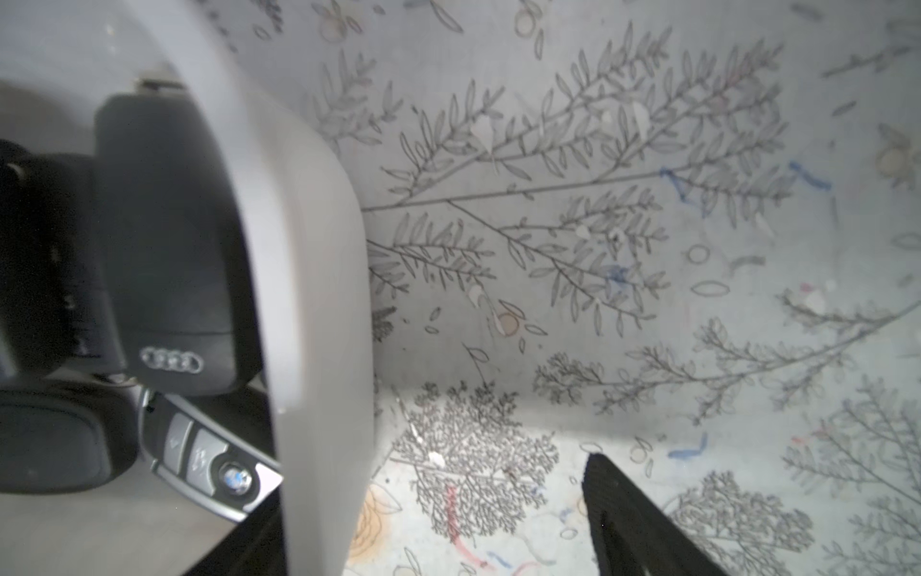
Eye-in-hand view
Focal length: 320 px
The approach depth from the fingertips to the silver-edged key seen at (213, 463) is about 0.2 in.
